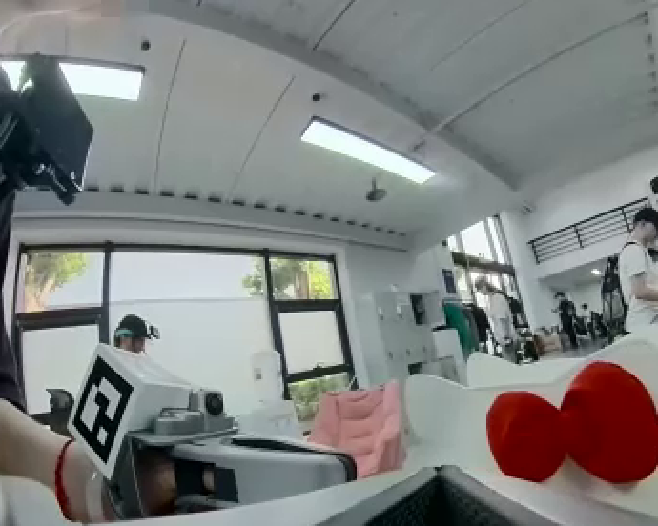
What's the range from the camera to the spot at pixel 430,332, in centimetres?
368.4 cm
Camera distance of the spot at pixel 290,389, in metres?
3.332 m
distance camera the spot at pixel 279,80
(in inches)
80.2 in
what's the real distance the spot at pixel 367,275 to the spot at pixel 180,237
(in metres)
2.355 m
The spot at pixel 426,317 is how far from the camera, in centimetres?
376.6 cm
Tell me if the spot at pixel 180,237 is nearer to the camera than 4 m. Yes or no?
yes
